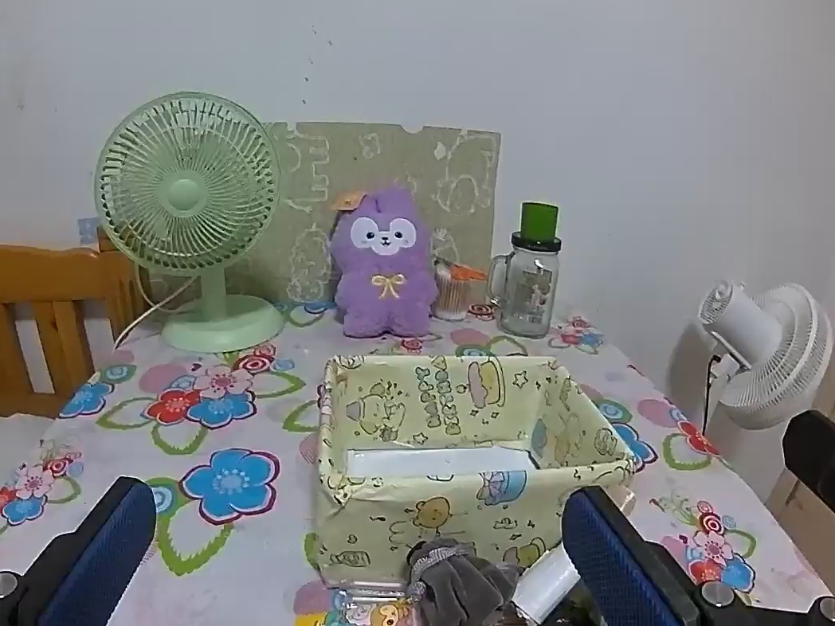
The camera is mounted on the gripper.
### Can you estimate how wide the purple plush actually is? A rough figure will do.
5 inches

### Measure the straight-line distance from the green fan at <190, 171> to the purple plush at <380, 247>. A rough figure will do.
11 inches

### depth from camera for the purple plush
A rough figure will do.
25 inches

